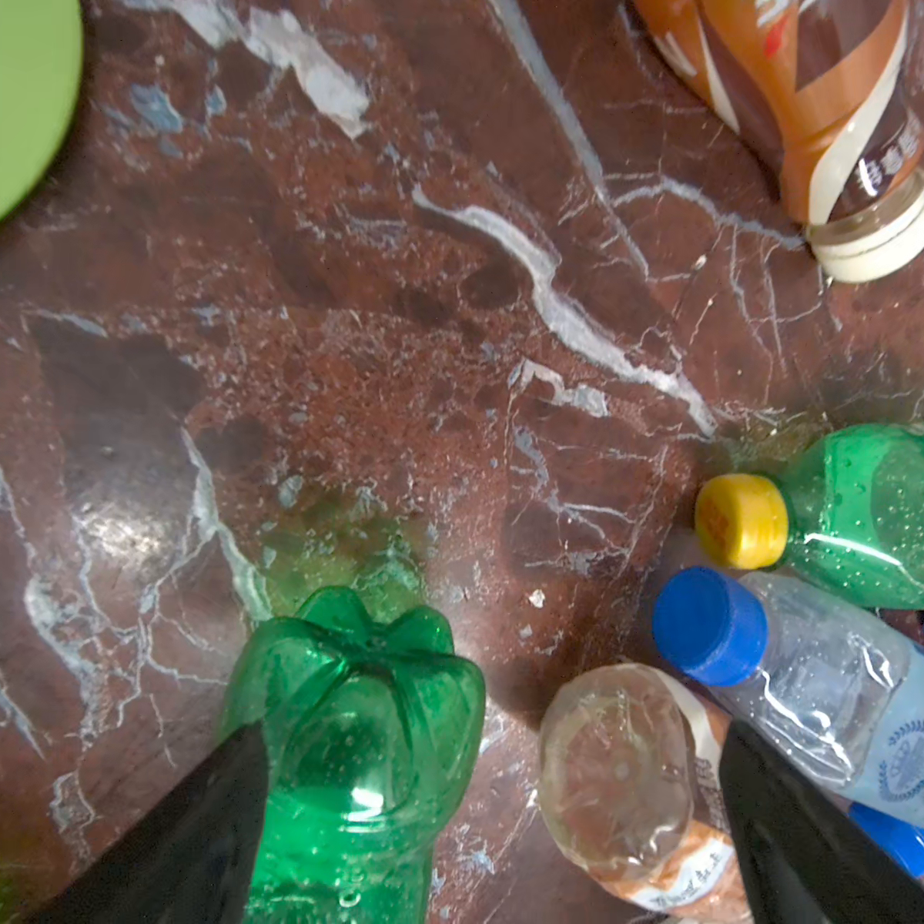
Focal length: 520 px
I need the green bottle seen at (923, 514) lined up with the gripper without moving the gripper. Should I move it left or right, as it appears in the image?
left
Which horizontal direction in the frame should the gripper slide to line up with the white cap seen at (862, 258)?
right
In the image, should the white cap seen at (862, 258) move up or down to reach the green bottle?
down
